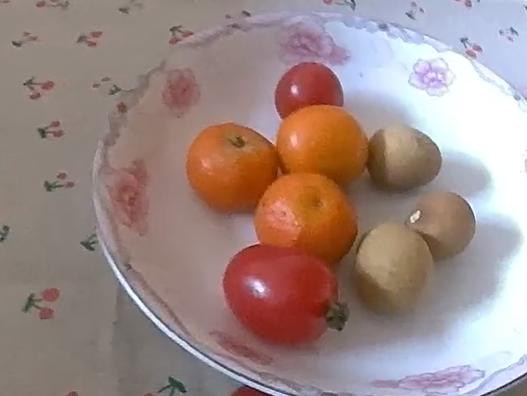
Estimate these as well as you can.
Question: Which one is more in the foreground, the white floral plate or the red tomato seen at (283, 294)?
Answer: red tomato

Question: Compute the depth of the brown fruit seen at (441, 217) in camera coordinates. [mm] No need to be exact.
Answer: 209

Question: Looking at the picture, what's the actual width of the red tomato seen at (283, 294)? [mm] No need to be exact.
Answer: 33

